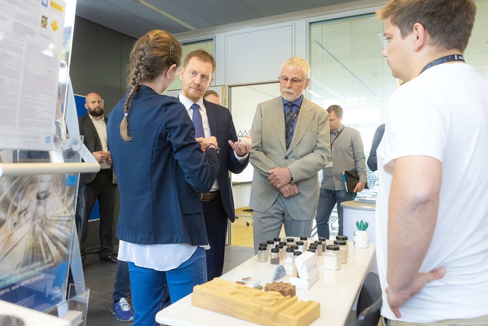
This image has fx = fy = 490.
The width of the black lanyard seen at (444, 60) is 0.02 metres.
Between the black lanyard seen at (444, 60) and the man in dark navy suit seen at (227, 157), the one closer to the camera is the black lanyard.
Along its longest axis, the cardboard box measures 0.13 metres.
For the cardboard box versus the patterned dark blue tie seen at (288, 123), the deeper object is the patterned dark blue tie.
